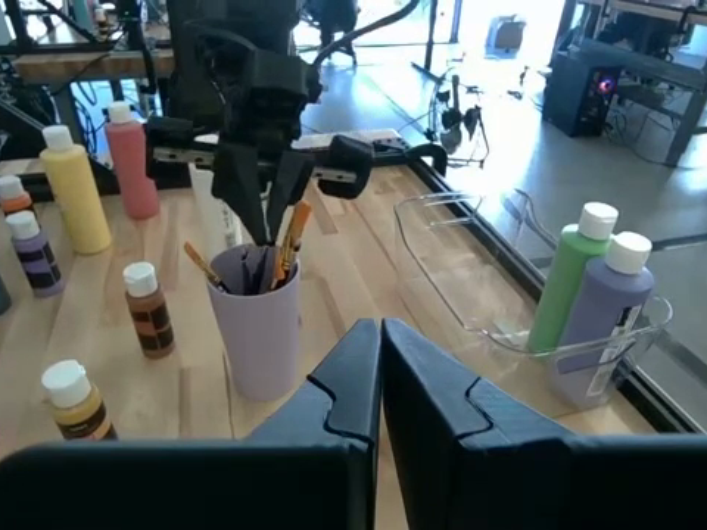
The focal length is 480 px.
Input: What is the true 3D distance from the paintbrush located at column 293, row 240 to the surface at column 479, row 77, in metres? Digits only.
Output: 4.313
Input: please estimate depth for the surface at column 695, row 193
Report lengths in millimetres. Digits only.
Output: 2641
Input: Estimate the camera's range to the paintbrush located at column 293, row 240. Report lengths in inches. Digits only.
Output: 15.4
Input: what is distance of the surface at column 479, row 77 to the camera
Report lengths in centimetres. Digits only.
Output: 421.1
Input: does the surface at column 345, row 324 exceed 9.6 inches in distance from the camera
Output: Yes.
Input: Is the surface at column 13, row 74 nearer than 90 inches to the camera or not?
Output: Yes.
